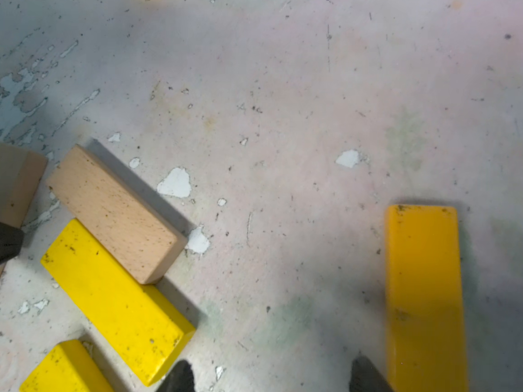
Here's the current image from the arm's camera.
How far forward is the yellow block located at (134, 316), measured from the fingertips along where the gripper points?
2 in
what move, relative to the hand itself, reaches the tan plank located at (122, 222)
left by 3 in, up by 0 in and forward by 3 in
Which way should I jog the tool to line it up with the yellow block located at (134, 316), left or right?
left
